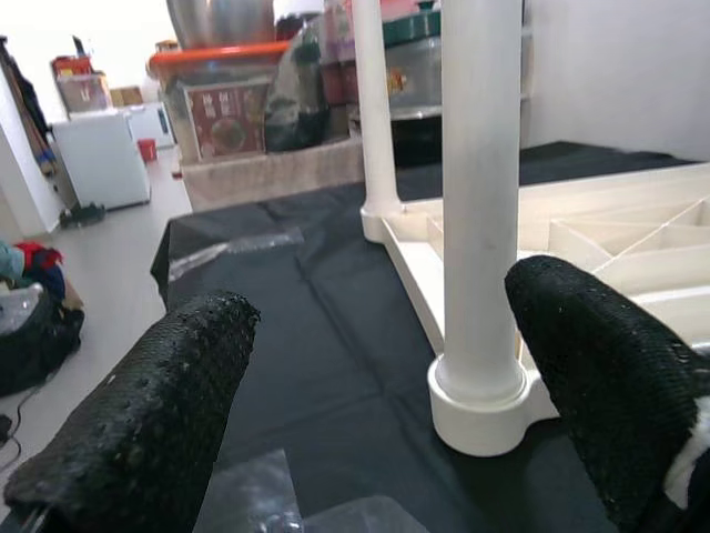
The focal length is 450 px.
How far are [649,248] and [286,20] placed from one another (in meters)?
1.171

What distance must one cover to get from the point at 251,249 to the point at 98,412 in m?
0.510

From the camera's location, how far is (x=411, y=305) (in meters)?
0.386

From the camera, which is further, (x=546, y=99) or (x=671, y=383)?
(x=546, y=99)

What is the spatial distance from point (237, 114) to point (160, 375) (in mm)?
1219

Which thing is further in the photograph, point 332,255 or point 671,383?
point 332,255

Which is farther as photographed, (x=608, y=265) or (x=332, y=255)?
(x=332, y=255)

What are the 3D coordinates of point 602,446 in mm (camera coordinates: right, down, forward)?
(39, 29, 72)

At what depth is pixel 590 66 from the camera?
2.850ft

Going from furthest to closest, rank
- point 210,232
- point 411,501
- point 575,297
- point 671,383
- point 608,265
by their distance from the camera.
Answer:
point 210,232
point 608,265
point 411,501
point 575,297
point 671,383

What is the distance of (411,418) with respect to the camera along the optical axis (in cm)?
26.6

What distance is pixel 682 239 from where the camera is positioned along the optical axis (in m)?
0.382

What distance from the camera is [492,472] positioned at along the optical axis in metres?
0.225

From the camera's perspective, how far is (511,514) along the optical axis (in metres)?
0.204

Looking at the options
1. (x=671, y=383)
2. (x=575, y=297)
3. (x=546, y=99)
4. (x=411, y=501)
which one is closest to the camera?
(x=671, y=383)

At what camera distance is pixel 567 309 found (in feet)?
0.269

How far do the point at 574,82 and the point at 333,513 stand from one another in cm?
95.5

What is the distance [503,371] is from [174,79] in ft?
3.786

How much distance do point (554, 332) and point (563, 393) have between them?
11 millimetres

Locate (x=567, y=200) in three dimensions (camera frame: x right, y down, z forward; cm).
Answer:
(23.6, -7.1, 51.5)

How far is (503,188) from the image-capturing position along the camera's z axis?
0.195 m

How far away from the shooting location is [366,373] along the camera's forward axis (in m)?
0.309

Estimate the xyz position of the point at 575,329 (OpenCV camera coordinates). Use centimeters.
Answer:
(3.8, 1.2, 7.9)
